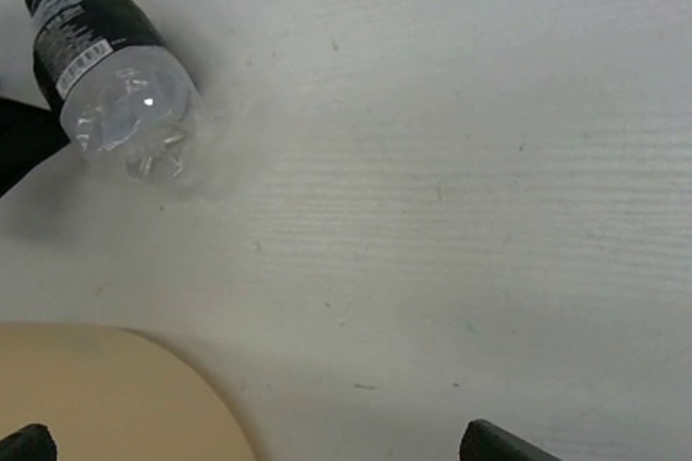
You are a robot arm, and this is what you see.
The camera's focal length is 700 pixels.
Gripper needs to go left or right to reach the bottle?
left
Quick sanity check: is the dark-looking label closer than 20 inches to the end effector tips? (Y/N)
Y
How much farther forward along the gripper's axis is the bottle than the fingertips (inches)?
7.2 inches
